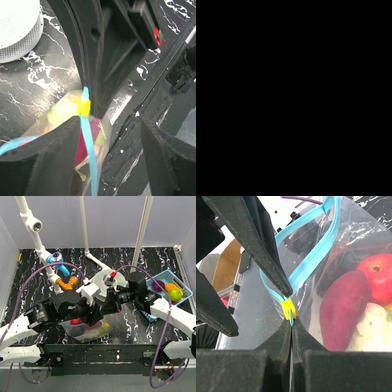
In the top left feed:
How far must you still advance to be level with the white spool near [3, 36]? -> The fingertips would draw even with the white spool near [3, 36] after a forward move of 0.211 metres.
To get my fingers lined up with the white spool near [3, 36], which way and how far do I move sideways? -> Measured sideways from the fingers, the position of the white spool near [3, 36] is 0.197 metres left.
